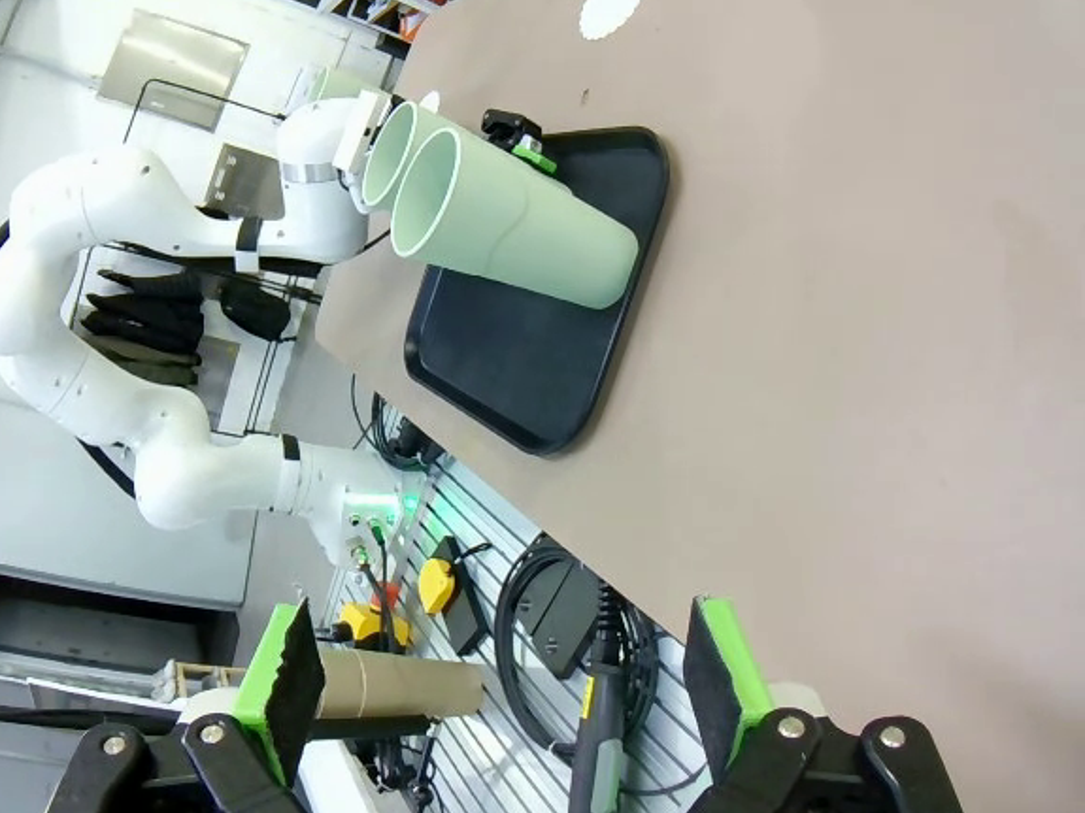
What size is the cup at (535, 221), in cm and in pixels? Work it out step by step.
True size ≈ 16.8 cm
Edges: (401, 185), (636, 248)
Size in pixels = √((636 - 401)² + (248 - 185)²) = 243 px
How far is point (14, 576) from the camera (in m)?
3.92
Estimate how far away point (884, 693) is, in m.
0.26
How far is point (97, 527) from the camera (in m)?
4.06
